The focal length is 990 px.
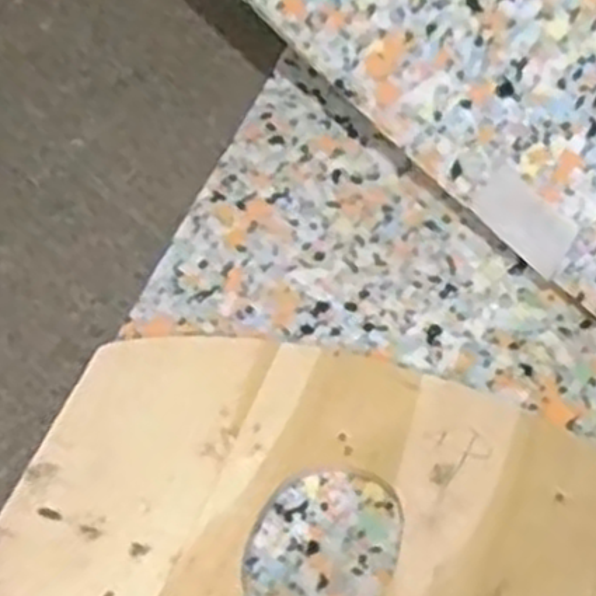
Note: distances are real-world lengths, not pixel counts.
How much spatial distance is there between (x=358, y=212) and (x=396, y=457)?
341mm

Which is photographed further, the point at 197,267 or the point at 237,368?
the point at 197,267

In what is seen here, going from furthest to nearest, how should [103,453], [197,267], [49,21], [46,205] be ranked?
1. [49,21]
2. [46,205]
3. [197,267]
4. [103,453]

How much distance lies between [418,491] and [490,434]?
95 millimetres

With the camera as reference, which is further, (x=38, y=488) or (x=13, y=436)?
(x=13, y=436)

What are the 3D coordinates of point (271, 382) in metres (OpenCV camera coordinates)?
(-0.026, 0.083, 0.976)

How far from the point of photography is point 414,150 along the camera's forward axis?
44.37 inches

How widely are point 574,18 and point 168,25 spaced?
0.619 metres

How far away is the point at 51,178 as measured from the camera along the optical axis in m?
1.256

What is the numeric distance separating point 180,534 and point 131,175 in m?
0.538

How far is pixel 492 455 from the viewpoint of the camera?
904 mm

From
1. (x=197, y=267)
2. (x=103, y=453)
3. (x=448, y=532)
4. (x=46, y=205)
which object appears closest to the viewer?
(x=448, y=532)

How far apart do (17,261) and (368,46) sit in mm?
471

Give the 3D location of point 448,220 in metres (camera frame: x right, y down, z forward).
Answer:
(0.168, -0.084, 1.120)

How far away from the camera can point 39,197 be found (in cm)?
123.6

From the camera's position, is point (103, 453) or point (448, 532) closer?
point (448, 532)

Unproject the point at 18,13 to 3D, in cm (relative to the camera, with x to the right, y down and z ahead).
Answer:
(-40.1, -40.5, 154.0)

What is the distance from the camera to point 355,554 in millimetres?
861

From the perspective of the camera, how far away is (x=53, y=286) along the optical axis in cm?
115.4

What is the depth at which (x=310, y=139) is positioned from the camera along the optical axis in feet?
4.036

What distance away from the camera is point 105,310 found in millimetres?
1125

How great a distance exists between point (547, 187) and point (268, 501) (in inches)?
17.12

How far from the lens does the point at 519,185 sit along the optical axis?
1054mm
